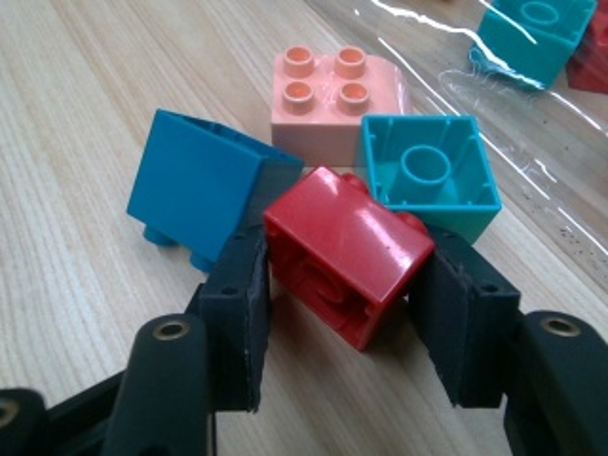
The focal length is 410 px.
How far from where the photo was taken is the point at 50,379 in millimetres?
99

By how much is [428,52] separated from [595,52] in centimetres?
5.6

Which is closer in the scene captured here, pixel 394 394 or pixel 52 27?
pixel 394 394

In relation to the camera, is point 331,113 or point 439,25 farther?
point 439,25

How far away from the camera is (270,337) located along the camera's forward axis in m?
0.105

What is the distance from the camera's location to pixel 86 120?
0.142 m

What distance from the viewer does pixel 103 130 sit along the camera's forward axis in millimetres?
140

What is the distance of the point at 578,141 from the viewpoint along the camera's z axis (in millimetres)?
140

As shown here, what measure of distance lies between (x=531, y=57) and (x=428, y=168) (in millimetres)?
71

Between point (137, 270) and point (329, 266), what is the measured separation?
0.065 metres

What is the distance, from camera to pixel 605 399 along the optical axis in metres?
0.051

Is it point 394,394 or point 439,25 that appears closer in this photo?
point 394,394

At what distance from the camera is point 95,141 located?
0.137 metres

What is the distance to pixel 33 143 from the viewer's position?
0.447 feet

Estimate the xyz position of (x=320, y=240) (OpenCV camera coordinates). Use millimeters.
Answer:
(3, 2, 75)

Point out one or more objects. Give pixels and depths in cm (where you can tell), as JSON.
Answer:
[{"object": "blue brick", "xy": [192, 185], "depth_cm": 9.9}, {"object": "teal brick", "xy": [426, 171]}, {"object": "pink brick", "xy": [329, 90], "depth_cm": 12.3}, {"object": "red brick", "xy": [346, 253], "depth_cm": 7.4}]

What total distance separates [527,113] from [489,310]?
109 mm

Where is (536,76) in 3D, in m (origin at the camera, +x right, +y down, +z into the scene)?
(0.085, -0.055, 0.149)
